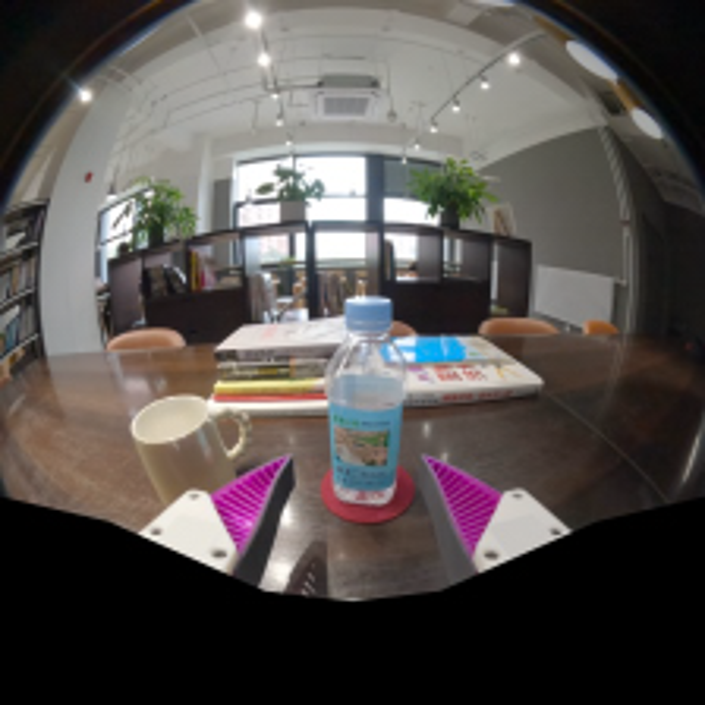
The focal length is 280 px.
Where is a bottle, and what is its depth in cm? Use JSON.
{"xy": [366, 376], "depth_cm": 17.6}
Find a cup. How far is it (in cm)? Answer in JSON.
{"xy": [180, 445], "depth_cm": 16.6}
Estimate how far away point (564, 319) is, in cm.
279.0
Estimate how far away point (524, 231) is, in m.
3.489
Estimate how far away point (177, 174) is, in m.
3.897
